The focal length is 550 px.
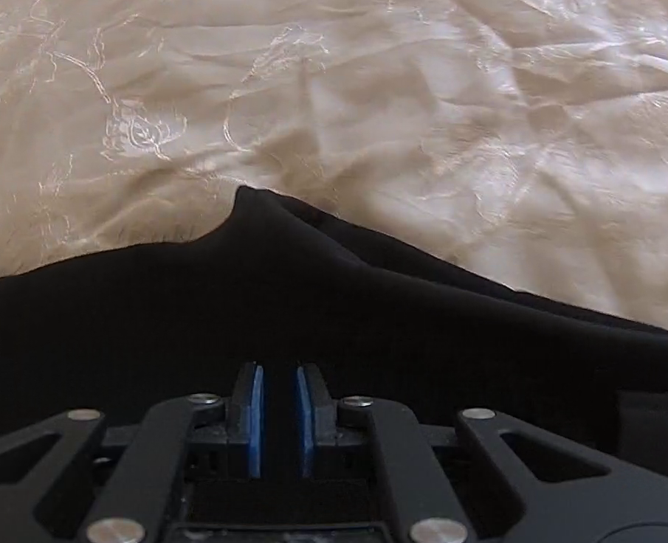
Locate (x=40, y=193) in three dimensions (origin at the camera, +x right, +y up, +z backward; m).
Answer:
(-0.174, 0.045, -0.292)

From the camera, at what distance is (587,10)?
0.26 meters

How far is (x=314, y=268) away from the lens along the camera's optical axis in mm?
208

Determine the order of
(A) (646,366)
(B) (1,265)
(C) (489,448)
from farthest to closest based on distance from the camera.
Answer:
(B) (1,265) → (A) (646,366) → (C) (489,448)

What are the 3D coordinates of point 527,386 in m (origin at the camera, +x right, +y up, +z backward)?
(0.071, -0.042, -0.189)

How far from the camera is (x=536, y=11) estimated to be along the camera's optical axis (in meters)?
0.26

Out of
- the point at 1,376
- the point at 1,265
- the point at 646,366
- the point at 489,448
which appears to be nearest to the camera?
the point at 489,448

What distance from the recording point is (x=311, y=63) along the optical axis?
27.9 centimetres

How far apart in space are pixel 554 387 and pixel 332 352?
0.08m

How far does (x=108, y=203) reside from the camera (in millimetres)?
273

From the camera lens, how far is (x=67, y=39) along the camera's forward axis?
1.154 feet

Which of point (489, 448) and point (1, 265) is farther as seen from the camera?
point (1, 265)

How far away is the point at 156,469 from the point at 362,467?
0.125ft

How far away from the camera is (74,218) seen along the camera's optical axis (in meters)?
0.28

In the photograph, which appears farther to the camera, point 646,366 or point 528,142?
point 528,142

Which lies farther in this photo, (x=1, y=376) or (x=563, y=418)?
(x=1, y=376)

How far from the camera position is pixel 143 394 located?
214mm

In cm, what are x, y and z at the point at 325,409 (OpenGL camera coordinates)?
(-0.1, -2.6, -10.2)

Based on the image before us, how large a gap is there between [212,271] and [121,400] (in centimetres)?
6.8

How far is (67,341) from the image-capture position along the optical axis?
22.4 centimetres

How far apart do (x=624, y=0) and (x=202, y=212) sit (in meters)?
0.26

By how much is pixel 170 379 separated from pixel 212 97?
158 mm

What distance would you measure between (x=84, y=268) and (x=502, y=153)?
0.20 metres
